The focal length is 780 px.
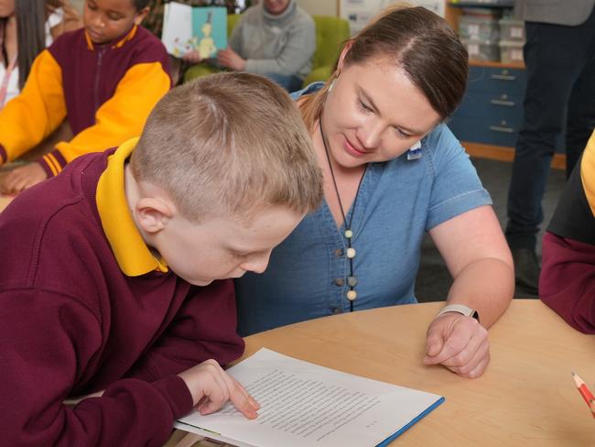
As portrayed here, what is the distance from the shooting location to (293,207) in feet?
2.94

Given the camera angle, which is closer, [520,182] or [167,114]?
[167,114]

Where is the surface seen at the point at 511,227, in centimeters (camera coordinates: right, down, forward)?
(90, 2, 327)

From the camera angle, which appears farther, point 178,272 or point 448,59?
point 448,59

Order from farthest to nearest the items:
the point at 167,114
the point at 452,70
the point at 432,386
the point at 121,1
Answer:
the point at 121,1 → the point at 452,70 → the point at 432,386 → the point at 167,114

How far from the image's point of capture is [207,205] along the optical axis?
2.84 feet

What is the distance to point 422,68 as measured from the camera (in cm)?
127

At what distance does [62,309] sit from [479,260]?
82 cm

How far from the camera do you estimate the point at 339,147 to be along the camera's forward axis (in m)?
1.39

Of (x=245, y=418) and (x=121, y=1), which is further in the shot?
(x=121, y=1)

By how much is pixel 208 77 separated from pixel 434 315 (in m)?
0.60

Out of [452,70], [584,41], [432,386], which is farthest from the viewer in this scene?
[584,41]

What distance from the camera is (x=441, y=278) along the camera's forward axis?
3.22 m

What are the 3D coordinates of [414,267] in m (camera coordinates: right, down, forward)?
(0.23, 0.09, 1.56)

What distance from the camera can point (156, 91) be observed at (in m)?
2.29

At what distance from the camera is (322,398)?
1.04 m

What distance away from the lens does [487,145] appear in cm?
517

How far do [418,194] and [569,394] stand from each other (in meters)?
0.53

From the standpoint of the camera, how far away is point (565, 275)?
4.47ft

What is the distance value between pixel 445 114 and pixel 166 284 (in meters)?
0.59

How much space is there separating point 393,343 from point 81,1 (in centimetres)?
505

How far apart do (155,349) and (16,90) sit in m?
1.69

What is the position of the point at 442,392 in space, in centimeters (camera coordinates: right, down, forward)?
(20, 24, 108)
